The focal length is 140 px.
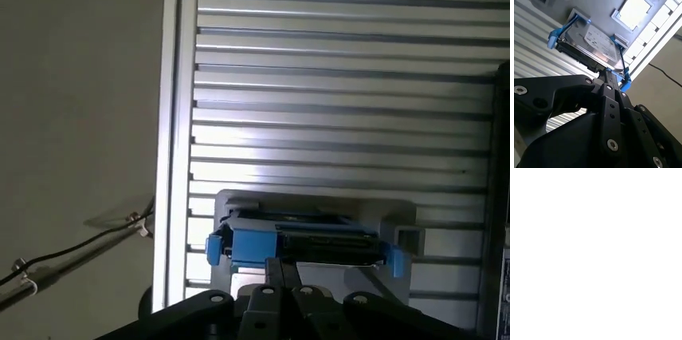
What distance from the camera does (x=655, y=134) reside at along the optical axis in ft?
0.327

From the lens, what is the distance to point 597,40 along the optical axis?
21.9 cm

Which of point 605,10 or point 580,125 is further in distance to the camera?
point 605,10

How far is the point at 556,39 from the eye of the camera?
6.29 inches

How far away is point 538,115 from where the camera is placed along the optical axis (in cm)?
6.8

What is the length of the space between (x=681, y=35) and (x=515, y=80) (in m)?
1.260

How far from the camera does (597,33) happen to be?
0.828 ft

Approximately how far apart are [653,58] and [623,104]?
3.848 ft

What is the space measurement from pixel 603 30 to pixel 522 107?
26.4 cm

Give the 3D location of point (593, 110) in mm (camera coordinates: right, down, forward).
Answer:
(-4, 21, 113)

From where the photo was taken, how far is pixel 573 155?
0.062 meters

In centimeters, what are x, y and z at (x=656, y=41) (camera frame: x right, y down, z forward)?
(13.4, -9.8, 31.1)

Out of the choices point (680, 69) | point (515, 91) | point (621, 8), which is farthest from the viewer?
point (680, 69)

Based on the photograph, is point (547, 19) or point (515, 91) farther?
point (547, 19)

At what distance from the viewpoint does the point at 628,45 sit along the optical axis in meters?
0.308

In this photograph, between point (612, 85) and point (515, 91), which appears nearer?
point (515, 91)

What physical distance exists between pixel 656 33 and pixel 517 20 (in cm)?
30.3

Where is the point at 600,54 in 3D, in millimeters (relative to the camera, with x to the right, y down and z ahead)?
(4, -40, 190)

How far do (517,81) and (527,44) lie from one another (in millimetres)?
290

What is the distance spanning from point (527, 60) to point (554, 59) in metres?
0.069

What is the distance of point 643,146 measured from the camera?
0.072 metres

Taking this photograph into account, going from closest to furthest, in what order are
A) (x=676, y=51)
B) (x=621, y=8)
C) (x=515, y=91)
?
1. (x=515, y=91)
2. (x=621, y=8)
3. (x=676, y=51)

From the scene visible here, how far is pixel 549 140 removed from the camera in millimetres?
63
